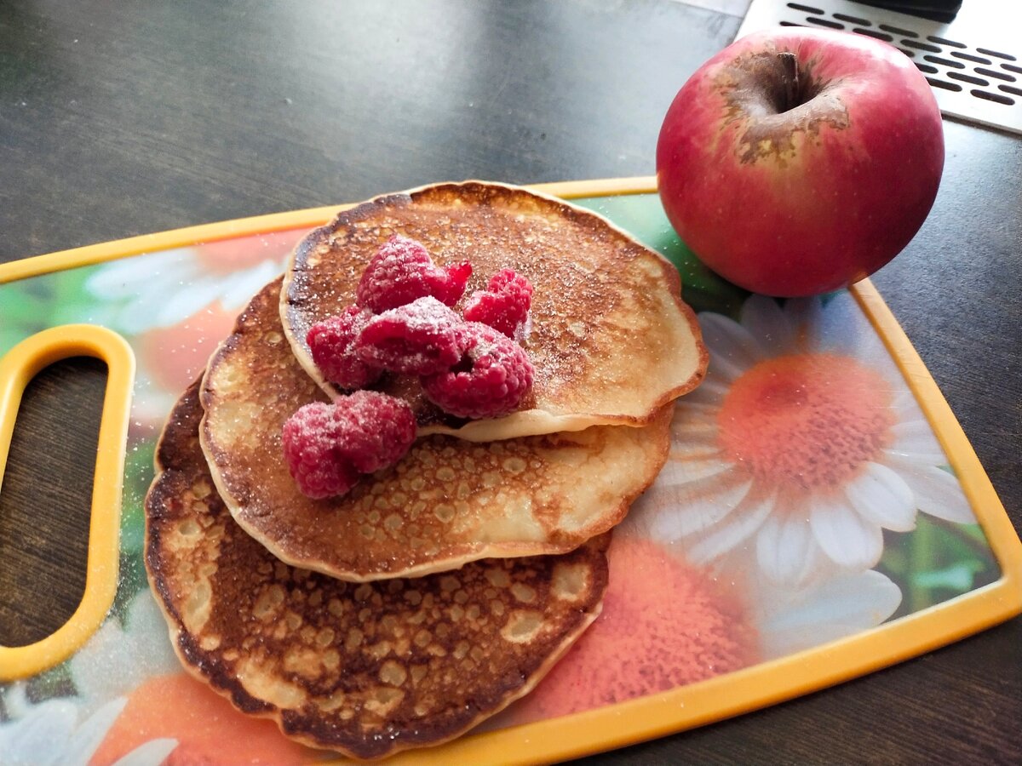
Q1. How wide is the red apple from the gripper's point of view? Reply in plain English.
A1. The red apple: about 3.1 inches.

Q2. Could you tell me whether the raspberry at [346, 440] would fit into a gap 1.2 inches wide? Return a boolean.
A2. true

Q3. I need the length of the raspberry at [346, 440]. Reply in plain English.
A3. My estimate is 1.3 inches.

